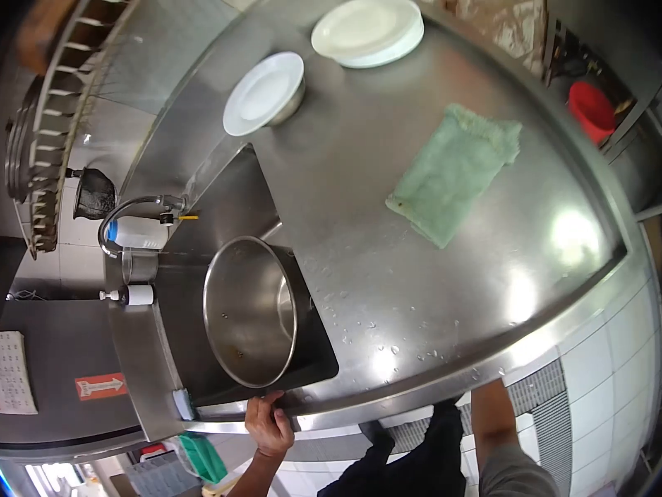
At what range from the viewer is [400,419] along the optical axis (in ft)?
3.300

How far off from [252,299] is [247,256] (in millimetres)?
144

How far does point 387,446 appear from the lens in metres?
0.961

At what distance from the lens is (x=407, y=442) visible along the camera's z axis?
3.448ft

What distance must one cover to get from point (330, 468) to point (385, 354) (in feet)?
5.539

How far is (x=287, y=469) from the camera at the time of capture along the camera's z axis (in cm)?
139.8

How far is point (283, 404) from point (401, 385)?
0.750 ft

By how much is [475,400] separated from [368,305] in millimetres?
285

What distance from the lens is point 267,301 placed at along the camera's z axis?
32.55 inches

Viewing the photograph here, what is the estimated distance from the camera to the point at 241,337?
2.346 ft

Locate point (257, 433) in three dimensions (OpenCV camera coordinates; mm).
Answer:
(-129, 328, 350)

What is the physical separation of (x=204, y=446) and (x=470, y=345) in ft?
5.891

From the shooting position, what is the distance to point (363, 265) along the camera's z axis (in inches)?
13.86

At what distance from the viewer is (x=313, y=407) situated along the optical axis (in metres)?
0.369

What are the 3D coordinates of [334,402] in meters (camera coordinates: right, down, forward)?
(0.007, 0.246, 0.353)

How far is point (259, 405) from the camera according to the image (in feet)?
1.210

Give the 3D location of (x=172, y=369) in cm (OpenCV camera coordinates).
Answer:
(-53.1, 39.9, 65.8)
